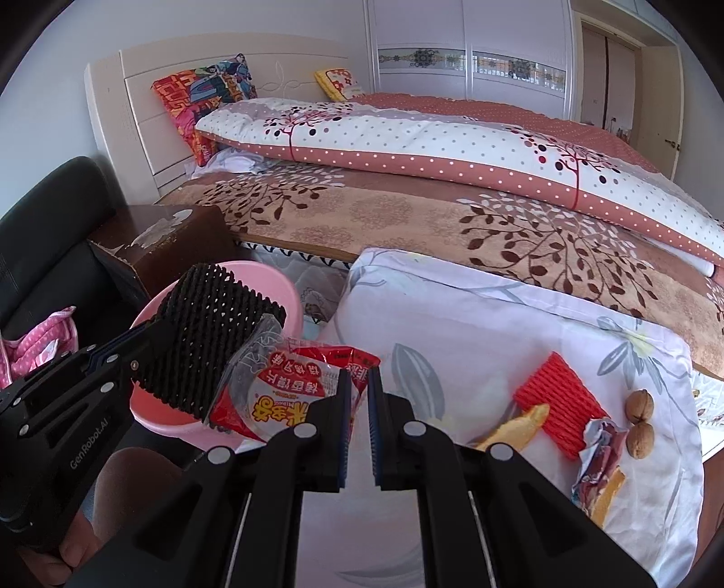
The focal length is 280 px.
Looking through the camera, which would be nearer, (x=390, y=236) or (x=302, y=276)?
(x=390, y=236)

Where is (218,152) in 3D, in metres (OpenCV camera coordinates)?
(-0.474, -0.521, 0.744)

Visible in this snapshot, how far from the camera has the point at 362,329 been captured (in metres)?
0.277

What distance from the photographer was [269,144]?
56.7 centimetres

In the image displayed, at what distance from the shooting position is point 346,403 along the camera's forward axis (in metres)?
0.094

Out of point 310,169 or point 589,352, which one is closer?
point 589,352

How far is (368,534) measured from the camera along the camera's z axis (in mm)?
145

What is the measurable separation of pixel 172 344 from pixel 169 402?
0.035 m

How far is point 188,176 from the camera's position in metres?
0.785

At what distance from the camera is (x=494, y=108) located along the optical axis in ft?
3.396

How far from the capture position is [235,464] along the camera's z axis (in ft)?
0.205

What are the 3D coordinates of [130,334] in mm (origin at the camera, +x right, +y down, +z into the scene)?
(-125, 15, 114)

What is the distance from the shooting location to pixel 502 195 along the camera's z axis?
449mm

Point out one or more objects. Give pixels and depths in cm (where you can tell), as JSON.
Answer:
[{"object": "red foam net", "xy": [559, 402]}, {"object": "cloth-covered tabletop", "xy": [475, 316], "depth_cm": 27.5}, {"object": "crumpled wrapper", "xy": [597, 457]}]

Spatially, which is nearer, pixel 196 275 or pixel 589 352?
pixel 196 275

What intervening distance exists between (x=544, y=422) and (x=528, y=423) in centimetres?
1.5

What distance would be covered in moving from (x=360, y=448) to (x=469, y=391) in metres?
0.104

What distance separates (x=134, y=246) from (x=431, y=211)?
0.491m
